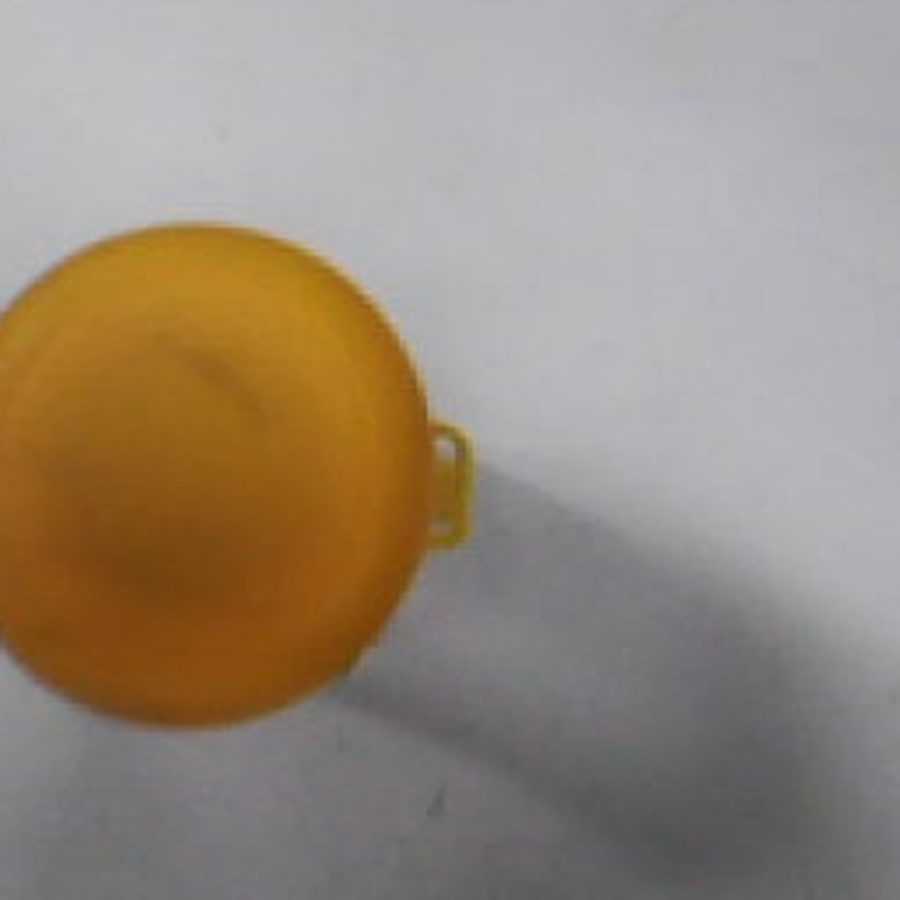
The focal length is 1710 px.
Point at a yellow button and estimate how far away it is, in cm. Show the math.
Location: (204, 474)
Opposite edges: (15, 651), (367, 299)
Span in the image = √((367 - 15)² + (651 - 299)²) = 498 px
Real span ≈ 3.8 cm
Depth = focal length · real span / span in the image = 1710 · 3.8 / 498 = 13.0 cm
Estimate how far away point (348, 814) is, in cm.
19.9
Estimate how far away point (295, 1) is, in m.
0.215
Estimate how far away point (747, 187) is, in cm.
21.2
